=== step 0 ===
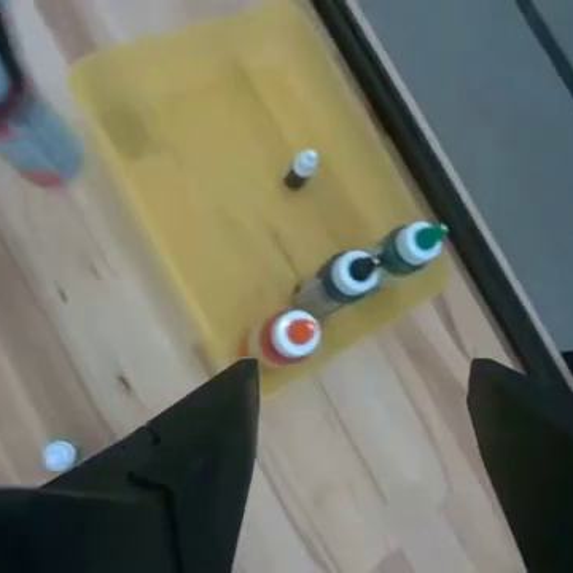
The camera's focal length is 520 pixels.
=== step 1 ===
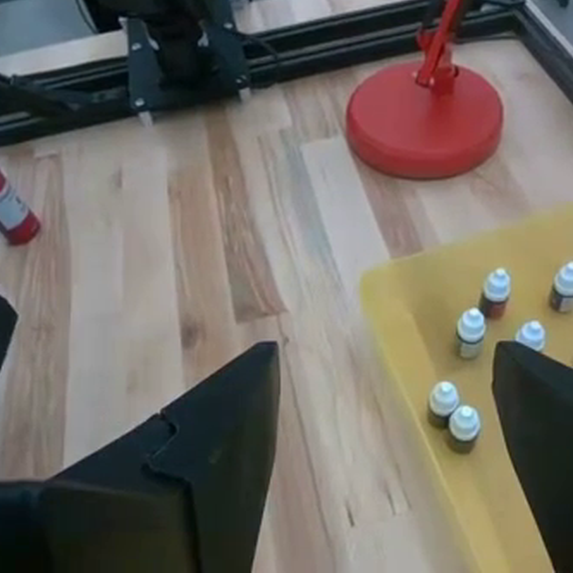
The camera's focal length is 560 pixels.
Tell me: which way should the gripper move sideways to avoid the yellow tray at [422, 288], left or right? Left.
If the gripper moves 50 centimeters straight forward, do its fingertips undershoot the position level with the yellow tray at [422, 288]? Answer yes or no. No.
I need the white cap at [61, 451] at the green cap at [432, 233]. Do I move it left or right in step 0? Right.
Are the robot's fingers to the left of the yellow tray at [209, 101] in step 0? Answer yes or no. No.
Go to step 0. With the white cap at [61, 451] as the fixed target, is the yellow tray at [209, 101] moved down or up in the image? Down.
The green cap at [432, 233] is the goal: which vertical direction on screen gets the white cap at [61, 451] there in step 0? Up.
